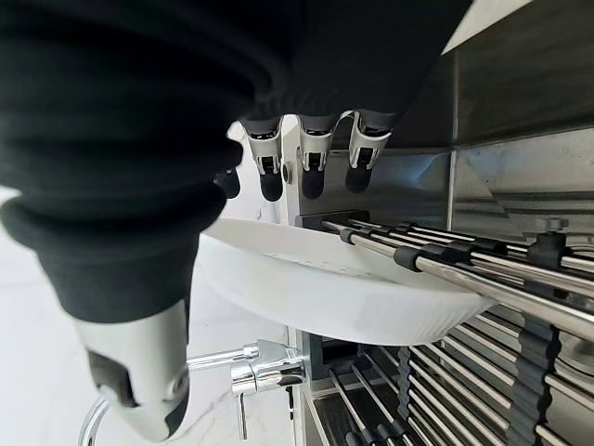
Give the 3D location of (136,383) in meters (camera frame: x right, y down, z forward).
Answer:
(-0.034, 0.034, 0.069)

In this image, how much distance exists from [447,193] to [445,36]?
374mm

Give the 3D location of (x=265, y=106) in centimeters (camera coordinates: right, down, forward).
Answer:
(-0.5, -3.6, 8.1)

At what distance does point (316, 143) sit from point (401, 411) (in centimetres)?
28.7

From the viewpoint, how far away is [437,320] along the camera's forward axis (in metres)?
0.141

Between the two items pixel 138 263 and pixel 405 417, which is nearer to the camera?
pixel 138 263

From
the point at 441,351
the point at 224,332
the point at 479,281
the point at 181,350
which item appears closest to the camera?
the point at 181,350

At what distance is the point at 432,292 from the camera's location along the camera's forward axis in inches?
5.20

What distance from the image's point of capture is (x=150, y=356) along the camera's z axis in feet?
0.221

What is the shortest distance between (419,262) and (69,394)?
622 mm

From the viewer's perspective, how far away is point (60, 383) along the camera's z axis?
50.1cm

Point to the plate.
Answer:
(343, 297)

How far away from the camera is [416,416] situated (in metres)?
0.285

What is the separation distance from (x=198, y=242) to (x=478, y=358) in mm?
249

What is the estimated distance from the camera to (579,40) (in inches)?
5.38

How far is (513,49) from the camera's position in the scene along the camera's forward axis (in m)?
0.156

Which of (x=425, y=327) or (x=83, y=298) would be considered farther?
(x=425, y=327)

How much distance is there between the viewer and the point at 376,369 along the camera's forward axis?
0.359m

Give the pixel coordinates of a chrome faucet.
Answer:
[264,366]
